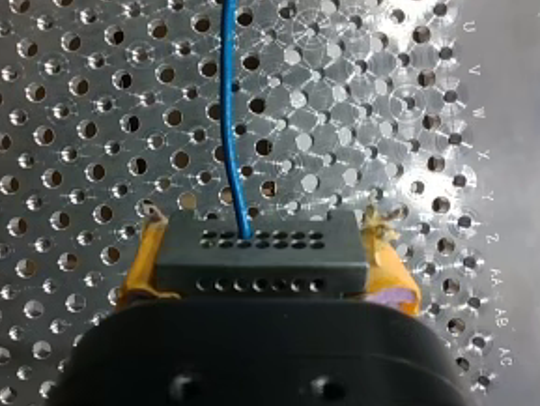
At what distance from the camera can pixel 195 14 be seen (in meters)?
0.259

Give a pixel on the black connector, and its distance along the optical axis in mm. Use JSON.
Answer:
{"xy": [255, 251], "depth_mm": 111}

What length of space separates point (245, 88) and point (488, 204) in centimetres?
12.9

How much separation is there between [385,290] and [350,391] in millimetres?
42

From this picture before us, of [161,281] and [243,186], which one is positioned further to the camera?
[243,186]

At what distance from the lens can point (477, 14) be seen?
265 millimetres

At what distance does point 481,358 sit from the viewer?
10.95 inches

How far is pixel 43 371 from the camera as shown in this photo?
0.269m

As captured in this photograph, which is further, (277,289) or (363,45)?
(363,45)

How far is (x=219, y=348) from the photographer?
77 millimetres

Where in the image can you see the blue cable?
[228, 98]

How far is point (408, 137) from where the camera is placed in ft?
0.880

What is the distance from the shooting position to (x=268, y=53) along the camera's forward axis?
0.859ft

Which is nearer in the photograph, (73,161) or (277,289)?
(277,289)

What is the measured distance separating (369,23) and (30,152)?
16.9 centimetres

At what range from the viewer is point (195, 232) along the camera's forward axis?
4.60 inches

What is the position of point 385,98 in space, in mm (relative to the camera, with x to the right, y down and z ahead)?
(55, -49, 266)

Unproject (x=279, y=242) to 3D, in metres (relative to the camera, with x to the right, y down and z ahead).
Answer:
(0.002, 0.008, 0.114)

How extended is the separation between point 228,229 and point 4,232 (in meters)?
0.186
